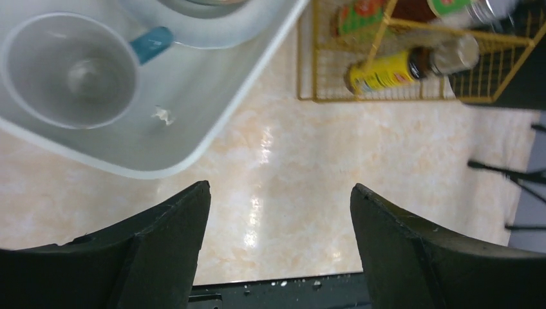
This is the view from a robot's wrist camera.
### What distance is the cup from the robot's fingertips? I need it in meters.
0.262 metres

